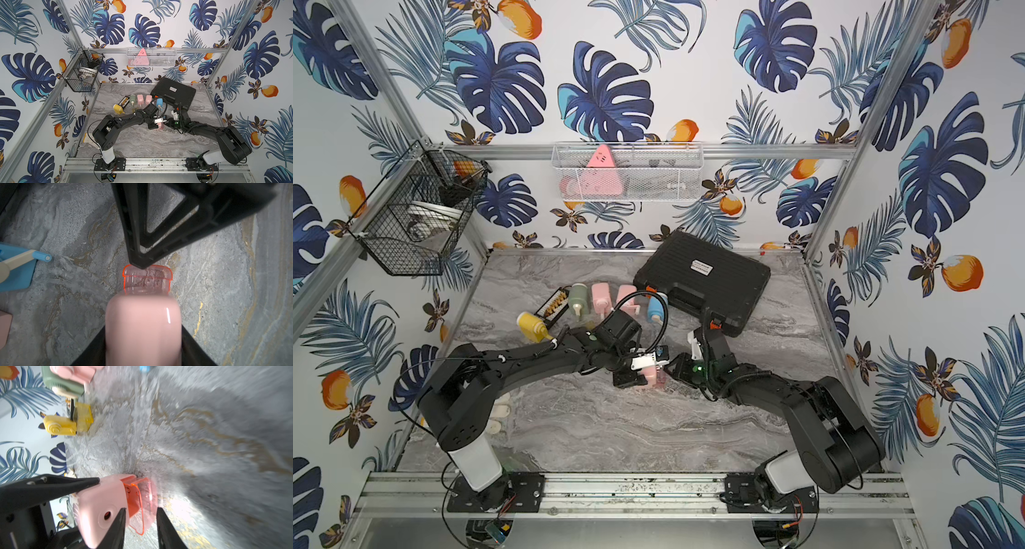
* **the green sharpener located at (63, 383) ahead of fingertips along the approach axis (cm):** 23.2
* **fingertip-to-green sharpener located at (63, 383) lateral offset (cm):** left by 19.3
* **the yellow sharpener located at (63, 426) left/right of gripper:** left
